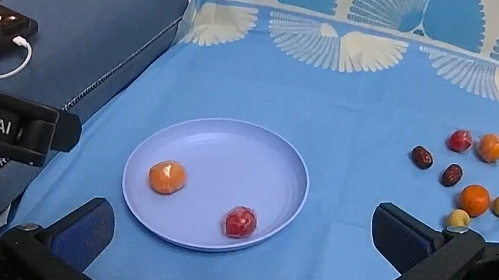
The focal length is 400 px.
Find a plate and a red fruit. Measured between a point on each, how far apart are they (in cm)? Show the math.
Plate: pixel (236, 163), depth ≈ 45.7 cm
Red fruit: pixel (239, 223), depth ≈ 36.2 cm
Offset across the image ≈ 4.5 cm
Depth offset = 45.7 − 36.2 = 9.5 cm
Total distance = √(offset across the image² + depth offset²) = √(4.5² + 9.5²) = 10.5 cm
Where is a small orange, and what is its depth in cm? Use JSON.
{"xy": [473, 199], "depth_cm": 38.3}
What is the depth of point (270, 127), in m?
0.53
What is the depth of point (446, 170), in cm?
43.5
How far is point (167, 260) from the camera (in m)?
0.35
